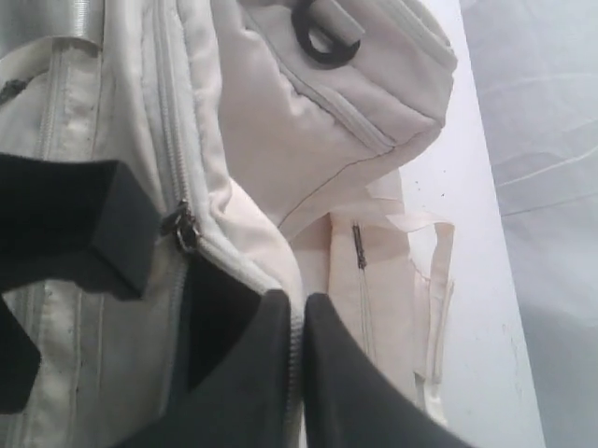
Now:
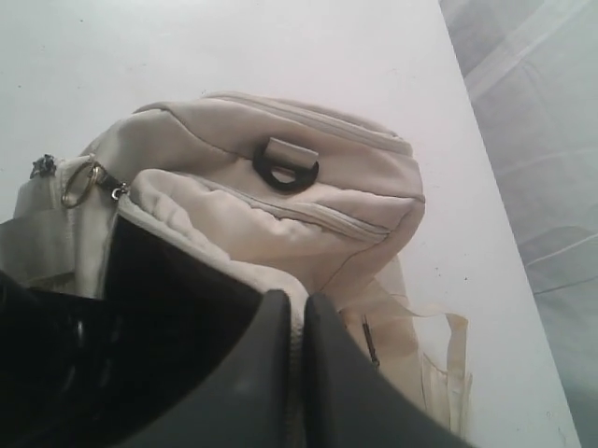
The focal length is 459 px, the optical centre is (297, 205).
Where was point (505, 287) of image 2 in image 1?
[476, 205]
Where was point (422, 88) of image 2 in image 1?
out of view
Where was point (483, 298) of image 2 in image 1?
[457, 215]
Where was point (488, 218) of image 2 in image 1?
[468, 137]
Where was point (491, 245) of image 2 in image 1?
[468, 164]
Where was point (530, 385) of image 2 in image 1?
[490, 298]
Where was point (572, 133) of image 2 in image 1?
[560, 56]
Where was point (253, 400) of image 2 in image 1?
on the gripper
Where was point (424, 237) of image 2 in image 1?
hidden
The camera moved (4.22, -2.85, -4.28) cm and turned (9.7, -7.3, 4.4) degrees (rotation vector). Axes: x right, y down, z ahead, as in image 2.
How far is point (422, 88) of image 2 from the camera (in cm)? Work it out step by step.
Match in image 1: out of view, so can't triangulate
Depth ≈ 73.0 cm
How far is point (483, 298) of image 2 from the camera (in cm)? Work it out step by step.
Match in image 1: (457, 215)
Lens distortion: small
Corrected for the turn = (457, 215) rotated by (-9.7, 7.3, -4.4) degrees = (533, 281)
Parallax in x = 533 - 483 = 50 px
Pixels from centre = 533 - 297 = 236 px
Depth = (focal length × move right - pixels from centre × move ahead) / parallax = (459 × 4.22 - 236 × (-4.28)) / 50 = (1936.98 - (-1010.08)) / 50 = 2947.06 / 50 = 58.9 cm
